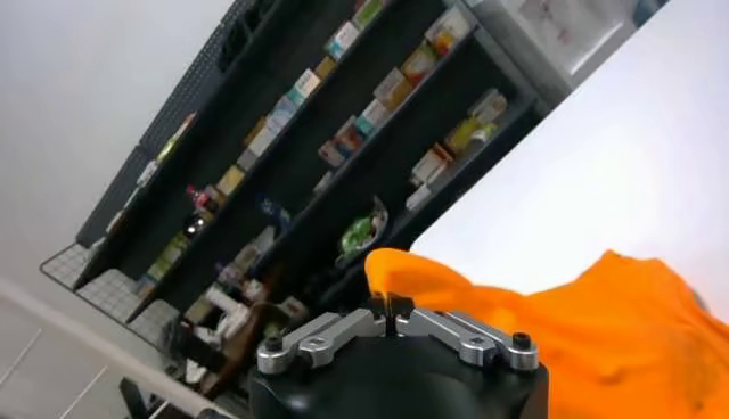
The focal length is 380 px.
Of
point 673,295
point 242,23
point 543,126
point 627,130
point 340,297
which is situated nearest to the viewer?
point 673,295

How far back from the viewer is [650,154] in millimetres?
395

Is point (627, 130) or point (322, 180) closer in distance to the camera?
point (627, 130)

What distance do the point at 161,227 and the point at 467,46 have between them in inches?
70.97

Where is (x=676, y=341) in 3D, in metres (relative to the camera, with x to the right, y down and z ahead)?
(0.212, 0.088, 0.255)

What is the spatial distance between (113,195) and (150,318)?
773mm

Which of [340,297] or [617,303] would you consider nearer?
[617,303]

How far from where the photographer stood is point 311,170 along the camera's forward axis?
6.249ft

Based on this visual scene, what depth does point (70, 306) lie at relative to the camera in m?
2.16

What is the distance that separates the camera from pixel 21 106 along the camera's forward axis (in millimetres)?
1738

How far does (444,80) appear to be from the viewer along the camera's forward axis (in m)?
1.71

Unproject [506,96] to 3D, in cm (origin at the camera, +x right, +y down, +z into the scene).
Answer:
(63.9, -53.9, 172.3)

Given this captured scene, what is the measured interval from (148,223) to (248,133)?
773 mm

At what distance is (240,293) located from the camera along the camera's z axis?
1.76 m

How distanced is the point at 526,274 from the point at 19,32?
2237 mm

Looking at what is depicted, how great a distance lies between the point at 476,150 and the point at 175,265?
1564 millimetres

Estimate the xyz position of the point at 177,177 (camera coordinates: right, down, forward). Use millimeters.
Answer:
(-967, -181, 1884)

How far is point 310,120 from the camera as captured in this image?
5.929 feet

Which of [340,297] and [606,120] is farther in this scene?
[340,297]

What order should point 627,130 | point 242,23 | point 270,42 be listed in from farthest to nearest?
point 270,42 → point 242,23 → point 627,130

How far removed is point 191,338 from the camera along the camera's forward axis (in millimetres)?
1377

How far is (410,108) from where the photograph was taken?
176.5cm

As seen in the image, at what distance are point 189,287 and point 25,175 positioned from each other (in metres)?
0.97
